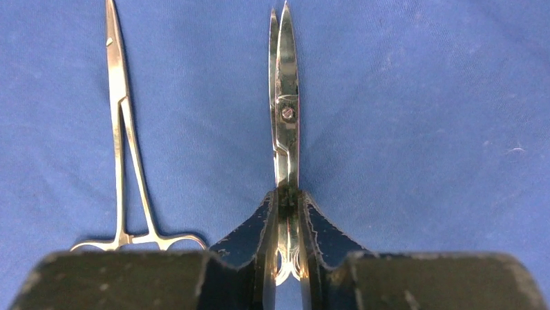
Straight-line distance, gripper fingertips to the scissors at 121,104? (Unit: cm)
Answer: 8.9
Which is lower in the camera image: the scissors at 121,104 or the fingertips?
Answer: the fingertips
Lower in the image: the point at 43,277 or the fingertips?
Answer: the point at 43,277
